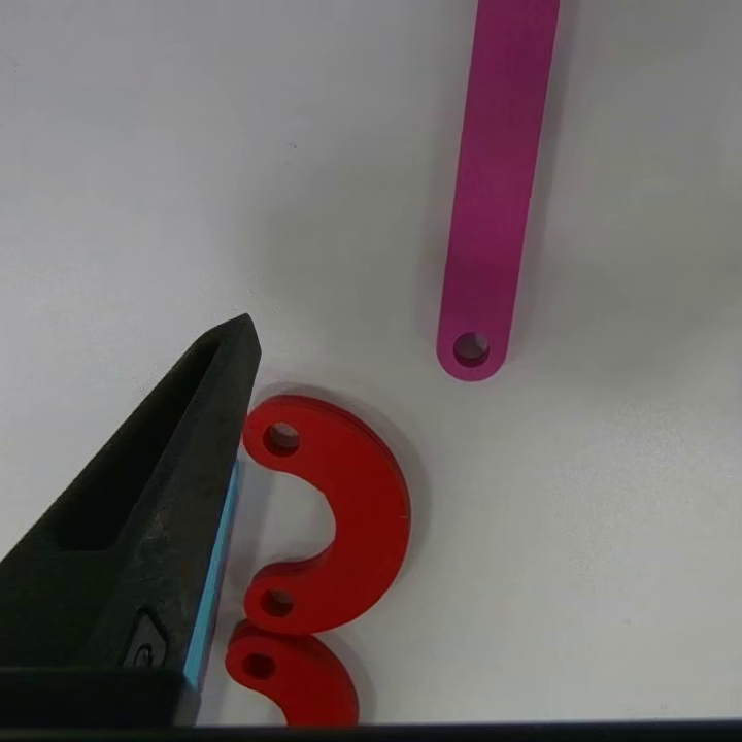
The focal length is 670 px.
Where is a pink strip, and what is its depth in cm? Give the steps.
Pixel: (490, 317)
Edges: (456, 183), (531, 192)
Size in pixels = √((531 - 456)² + (192 - 183)²) = 76 px
Real size ≈ 1.8 cm
Depth = focal length × real size / size in pixels = 670 × 1.8 / 76 = 15.9 cm
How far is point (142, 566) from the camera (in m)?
0.076
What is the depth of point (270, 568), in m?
0.190
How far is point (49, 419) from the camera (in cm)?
18.1
